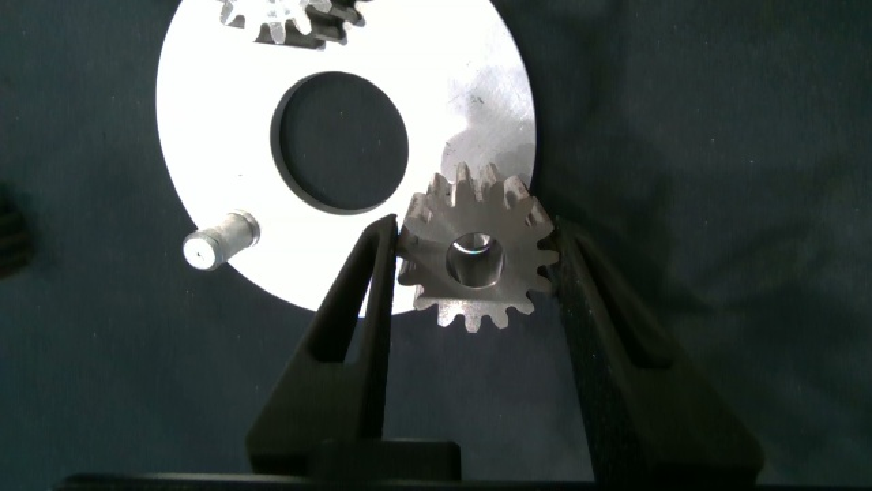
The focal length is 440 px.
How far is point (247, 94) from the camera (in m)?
0.16
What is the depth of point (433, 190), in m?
0.12
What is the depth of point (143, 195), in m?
0.18
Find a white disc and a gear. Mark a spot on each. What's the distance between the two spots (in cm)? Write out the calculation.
White disc: pixel (431, 49), depth: about 14.4 cm
Gear: pixel (477, 225), depth: about 11.1 cm
Gap across the image: about 6.0 cm
Depth gap = 14.4 - 11.1 = 3.3 cm
Total distance = sqrt(gap across the image^2 + depth gap^2) = sqrt(6.0^2 + 3.3^2) = 6.8 cm
